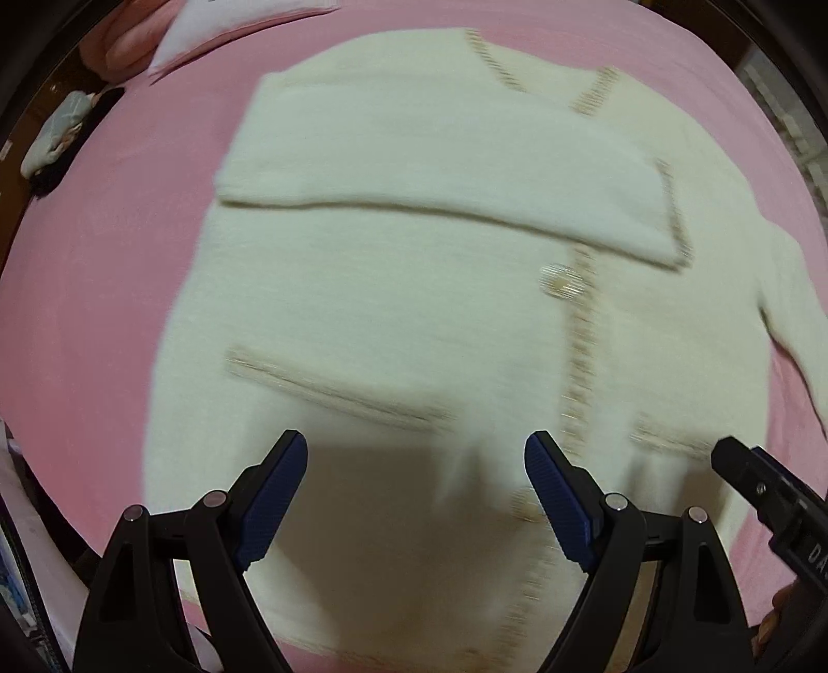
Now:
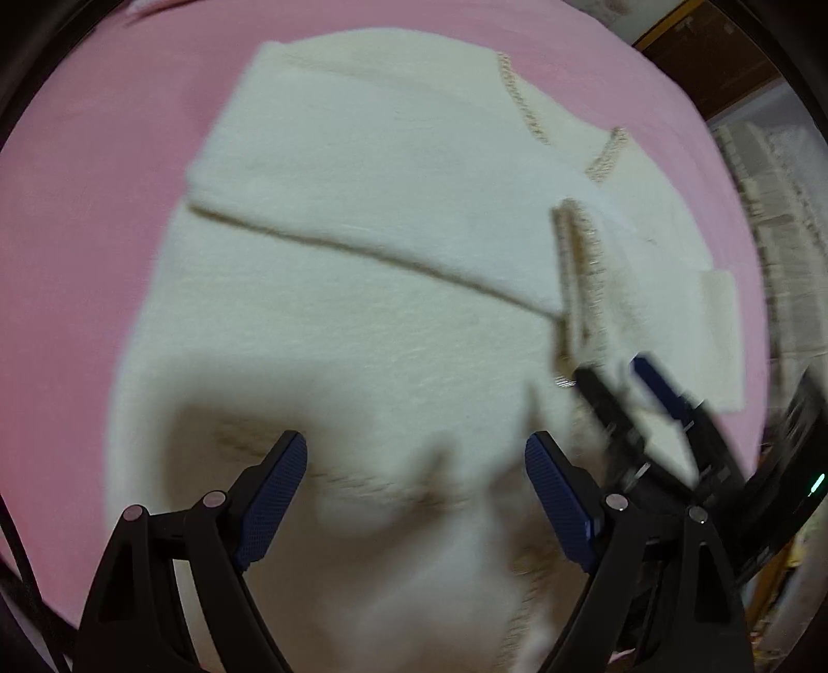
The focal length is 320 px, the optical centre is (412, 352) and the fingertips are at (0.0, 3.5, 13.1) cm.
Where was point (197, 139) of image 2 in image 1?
[222, 155]
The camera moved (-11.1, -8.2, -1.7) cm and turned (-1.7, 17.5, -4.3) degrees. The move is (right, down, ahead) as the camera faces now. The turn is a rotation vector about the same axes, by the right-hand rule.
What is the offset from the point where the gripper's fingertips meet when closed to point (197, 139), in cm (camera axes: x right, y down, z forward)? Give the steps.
Match in image 1: (222, 155)
Lens distortion: too large to triangulate
Depth by eye ≈ 15.1 cm
Right of the camera ≈ -15.4 cm
Down from the camera ≈ -15.3 cm
Offset = (right, down, depth) − fingertips = (-15.4, -15.3, 15.1) − (0.0, 3.5, 13.1) = (-15.4, -18.8, 2.0) cm
Is that point where the fingertips would close? no
